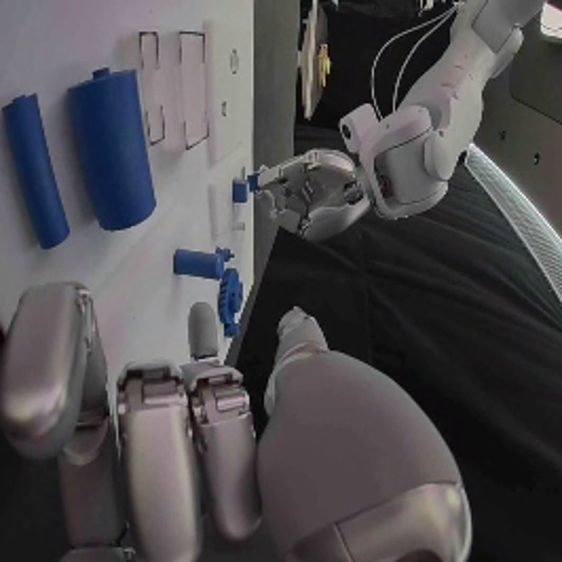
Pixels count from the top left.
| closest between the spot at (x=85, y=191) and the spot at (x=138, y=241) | The spot at (x=85, y=191). |
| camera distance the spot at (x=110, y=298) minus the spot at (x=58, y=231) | 2.2 inches. |
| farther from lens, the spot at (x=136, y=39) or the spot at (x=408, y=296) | The spot at (x=408, y=296). |
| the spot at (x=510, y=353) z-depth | 48.3 inches. |
